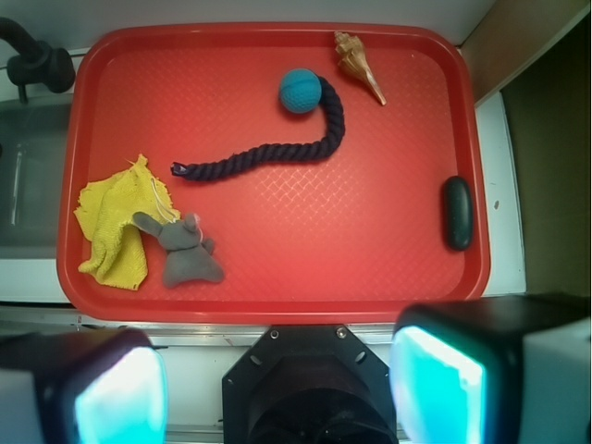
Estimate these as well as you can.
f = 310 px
Question: How distant is the gray animal at pixel (184, 251) from pixel (360, 199)? A rough figure will do. Write numbers in words.
Answer: seven inches

Question: closest to cam between pixel (360, 199) and the gray animal at pixel (184, 251)?
Answer: the gray animal at pixel (184, 251)

Question: Can you tell how far pixel (50, 191) is from the camera? A rough figure will do. Write numbers in words.
Answer: twelve inches

Question: Let me know the depth of pixel (212, 68). A rough figure will do. Write numbers in words.
Answer: twelve inches

Question: What depth would a depth sensor at the camera report for pixel (64, 121)? A rough figure will do. Write numbers in words.
Answer: twelve inches

Question: Estimate the distance that separates pixel (209, 314) and pixel (336, 220). A rough figure will do. Write numbers in words.
Answer: six inches

